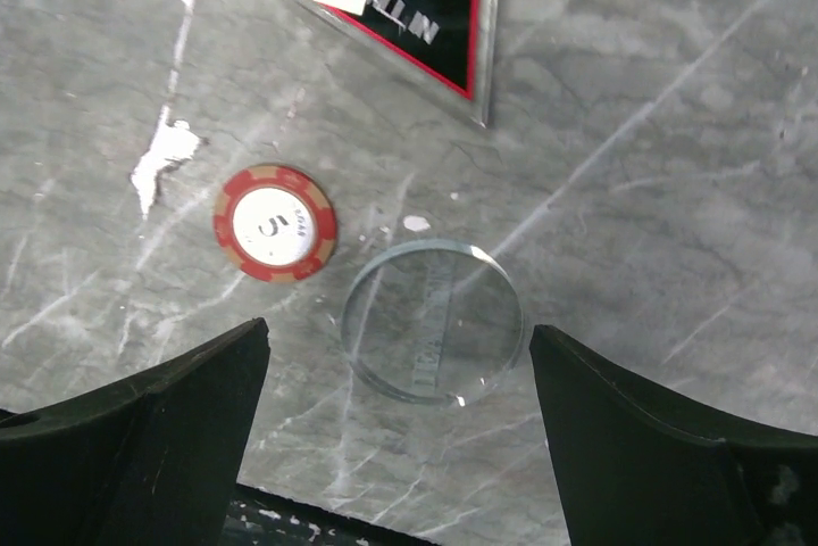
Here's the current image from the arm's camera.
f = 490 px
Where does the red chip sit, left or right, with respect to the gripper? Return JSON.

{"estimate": "left"}

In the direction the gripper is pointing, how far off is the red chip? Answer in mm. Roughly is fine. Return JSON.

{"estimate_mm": 33}

